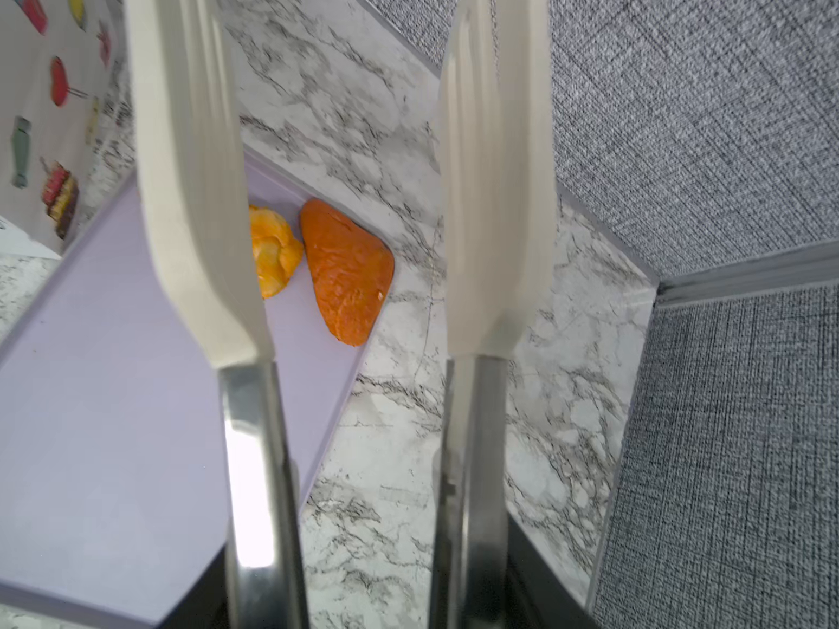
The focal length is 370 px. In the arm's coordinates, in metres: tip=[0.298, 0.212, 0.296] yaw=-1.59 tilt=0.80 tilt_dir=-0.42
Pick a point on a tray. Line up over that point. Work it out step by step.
Tray: pixel (72, 400)
Spot straight below the gripper: (376, 498)
Error right in the picture ~ -0.148 m
Error up in the picture ~ 0.020 m
Picture right, in the arm's axes = (cos(yaw), sin(yaw)) = (cos(-1.59), sin(-1.59)) = (-0.019, -1.000)
Picture up, in the arm's axes = (-sin(yaw), cos(yaw)) = (1.000, -0.019)
Move = error right * picture right + error up * picture up = -0.148 * (-0.019, -1.000) + 0.020 * (1.000, -0.019) = (0.023, 0.148) m
Goal = tip + move = (0.298, 0.212) + (0.023, 0.148) = (0.321, 0.360) m
Distance to move = sqrt(0.023**2 + 0.148**2) = 0.150 m
Lined up before the move (within 0.02 m)? 0.150 >= 0.02, so no
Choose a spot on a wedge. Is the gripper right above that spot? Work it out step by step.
Wedge: pixel (349, 272)
Spot straight below the gripper: (376, 498)
Error right in the picture ~ 0.064 m (measured parallel to the ground, though from here the point appears left of the landing spot)
Error up in the picture ~ 0.132 m
Picture right, in the arm's axes = (cos(yaw), sin(yaw)) = (cos(-1.59), sin(-1.59)) = (-0.019, -1.000)
Picture up, in the arm's axes = (-sin(yaw), cos(yaw)) = (1.000, -0.019)
Move = error right * picture right + error up * picture up = 0.064 * (-0.019, -1.000) + 0.132 * (1.000, -0.019) = (0.131, -0.067) m
Goal = tip + move = (0.298, 0.212) + (0.131, -0.067) = (0.429, 0.145) m
Distance to move = sqrt(0.131**2 + (-0.067)**2) = 0.147 m
Lined up (within 0.02 m)? 0.147 >= 0.02, so no
